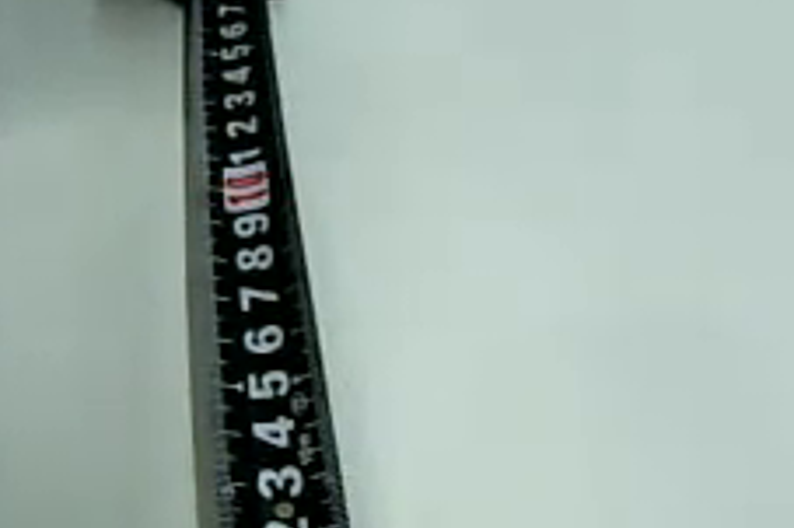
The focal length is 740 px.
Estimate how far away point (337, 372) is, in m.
0.161
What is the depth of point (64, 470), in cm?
14.8
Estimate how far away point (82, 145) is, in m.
0.204
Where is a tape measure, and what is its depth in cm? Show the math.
Pixel: (260, 365)
Endpoints: (193, 324), (311, 305)
Size in pixels = √((311 - 193)² + (324 - 305)²) = 120 px
Physical size ≈ 2.6 cm
Depth = focal length × physical size / size in pixels = 740 × 2.6 / 120 = 16.0 cm
